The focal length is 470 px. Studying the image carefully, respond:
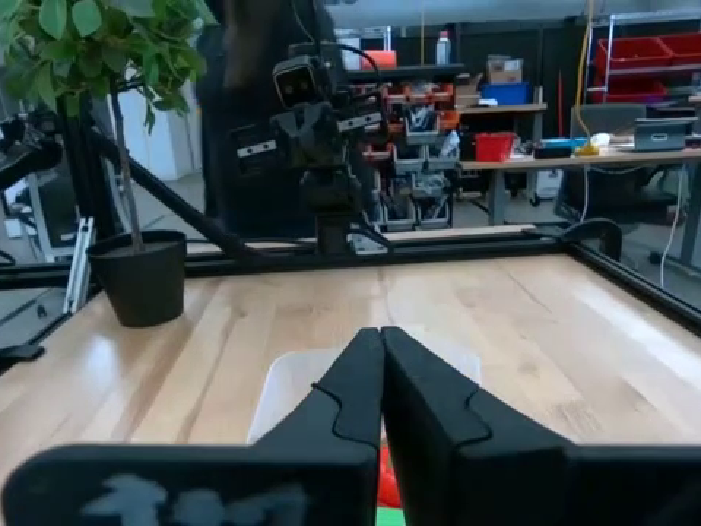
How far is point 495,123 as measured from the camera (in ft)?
11.982

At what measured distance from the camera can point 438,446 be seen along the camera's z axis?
2.50 inches

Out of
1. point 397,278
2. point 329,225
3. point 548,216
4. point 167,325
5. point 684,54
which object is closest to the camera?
point 167,325

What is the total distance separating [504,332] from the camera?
52.2cm

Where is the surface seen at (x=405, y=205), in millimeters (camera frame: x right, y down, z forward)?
(266, -284, 2339)

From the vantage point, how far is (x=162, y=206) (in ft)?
2.360

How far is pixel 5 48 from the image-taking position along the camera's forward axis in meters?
0.391

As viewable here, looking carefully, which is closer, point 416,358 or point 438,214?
point 416,358

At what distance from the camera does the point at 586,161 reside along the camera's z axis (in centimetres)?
224.2

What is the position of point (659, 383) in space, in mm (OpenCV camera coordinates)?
(271, 106, 422)

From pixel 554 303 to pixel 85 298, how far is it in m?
0.629

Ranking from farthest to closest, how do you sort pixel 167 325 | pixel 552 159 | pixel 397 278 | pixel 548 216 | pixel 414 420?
pixel 548 216 > pixel 552 159 > pixel 397 278 > pixel 167 325 > pixel 414 420

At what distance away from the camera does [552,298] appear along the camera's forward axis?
1.963 feet

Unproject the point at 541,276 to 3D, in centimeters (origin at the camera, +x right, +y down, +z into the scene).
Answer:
(26.5, 1.9, 66.8)

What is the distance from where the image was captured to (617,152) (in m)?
2.292

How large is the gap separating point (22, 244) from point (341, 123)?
12.010ft

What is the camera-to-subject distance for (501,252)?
756mm

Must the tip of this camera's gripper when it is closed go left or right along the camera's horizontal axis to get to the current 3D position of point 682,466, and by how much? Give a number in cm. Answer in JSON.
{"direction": "right", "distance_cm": 1.8}

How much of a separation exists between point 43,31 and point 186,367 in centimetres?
33.1

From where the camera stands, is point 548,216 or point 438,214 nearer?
point 438,214

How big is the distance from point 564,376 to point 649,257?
10.059 ft

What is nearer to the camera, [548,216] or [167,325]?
[167,325]

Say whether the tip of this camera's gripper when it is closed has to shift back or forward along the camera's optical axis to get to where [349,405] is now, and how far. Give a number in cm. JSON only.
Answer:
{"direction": "back", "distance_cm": 4.2}

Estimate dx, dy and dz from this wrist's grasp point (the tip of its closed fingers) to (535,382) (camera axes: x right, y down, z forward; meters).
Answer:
(0.160, 0.089, 0.322)

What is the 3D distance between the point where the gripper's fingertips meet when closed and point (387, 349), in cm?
1.9

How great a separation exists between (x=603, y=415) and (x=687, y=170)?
3122 mm

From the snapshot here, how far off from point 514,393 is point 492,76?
381.1cm
